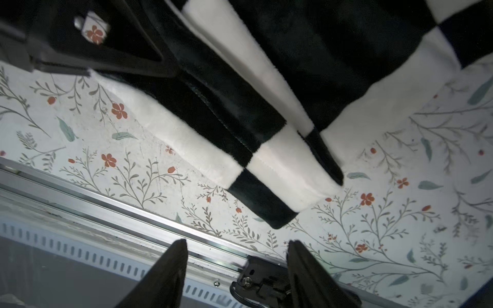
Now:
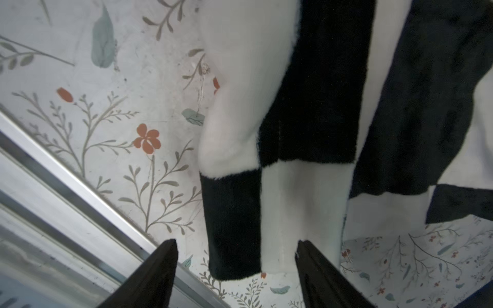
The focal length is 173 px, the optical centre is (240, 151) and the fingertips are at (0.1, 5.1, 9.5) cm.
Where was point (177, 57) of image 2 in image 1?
[91, 114]
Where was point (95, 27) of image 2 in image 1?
[60, 127]
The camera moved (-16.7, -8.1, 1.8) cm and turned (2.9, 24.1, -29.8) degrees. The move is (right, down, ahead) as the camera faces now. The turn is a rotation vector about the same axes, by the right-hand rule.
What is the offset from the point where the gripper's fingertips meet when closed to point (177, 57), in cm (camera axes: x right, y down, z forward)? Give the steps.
Same point in image 1: (91, 114)
Lens distortion: small
Corrected for the turn = (91, 114) rotated by (-2.9, -24.1, 29.8) degrees = (-32, -35)
Disparity in x = -32 - 177 = -209 px
Pixels from centre = -32 - 240 = -272 px
Depth = (focal length × move right - pixels from centre × move ahead) / disparity = (173 × (-16.7) - (-272) × 1.8) / (-209) = (-2889.1 - (-489.6)) / (-209) = -2399.5 / (-209) = 11.5 cm
Right of the camera ≈ -4.2 cm
Down from the camera ≈ -5.9 cm
From the fingertips = (right, down, depth) - fingertips = (-4.2, -5.9, 11.5) - (0.1, 5.1, 9.5) = (-4.3, -11.0, 2.0) cm
Would the fingertips close on that exact spot? no
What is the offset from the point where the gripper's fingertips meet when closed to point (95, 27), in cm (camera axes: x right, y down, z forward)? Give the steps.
Same point in image 1: (60, 127)
Lens distortion: small
Corrected for the turn = (60, 127) rotated by (-2.9, -24.1, 29.8) degrees = (-128, -69)
Disparity in x = -128 - 95 = -223 px
Pixels from centre = -128 - 240 = -368 px
Depth = (focal length × move right - pixels from centre × move ahead) / disparity = (173 × (-16.7) - (-368) × 1.8) / (-223) = (-2889.1 - (-662.4)) / (-223) = -2226.7 / (-223) = 10.0 cm
Right of the camera ≈ -8.4 cm
Down from the camera ≈ -6.7 cm
From the fingertips = (right, down, depth) - fingertips = (-8.4, -6.7, 10.0) - (0.1, 5.1, 9.5) = (-8.5, -11.8, 0.5) cm
Would the fingertips close on that exact spot? no
